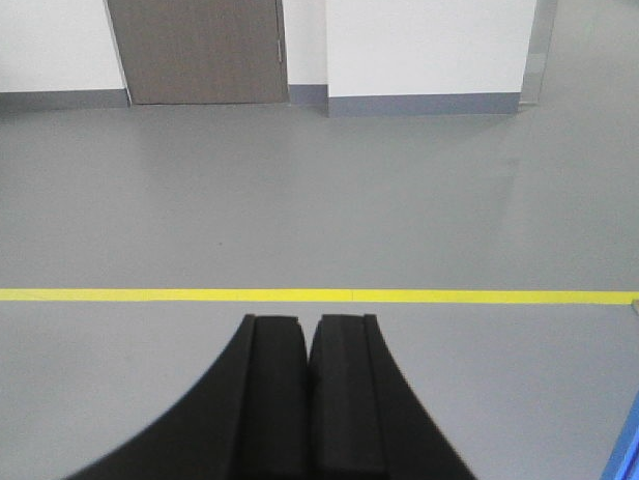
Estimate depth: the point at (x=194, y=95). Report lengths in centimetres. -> 291.2
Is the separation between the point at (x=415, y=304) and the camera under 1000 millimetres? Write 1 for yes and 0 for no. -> 0
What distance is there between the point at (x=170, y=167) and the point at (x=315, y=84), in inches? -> 39.4
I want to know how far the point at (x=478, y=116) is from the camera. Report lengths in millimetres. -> 2574
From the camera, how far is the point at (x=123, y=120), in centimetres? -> 276.8
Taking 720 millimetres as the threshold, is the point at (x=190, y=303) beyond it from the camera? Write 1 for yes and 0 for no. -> 1
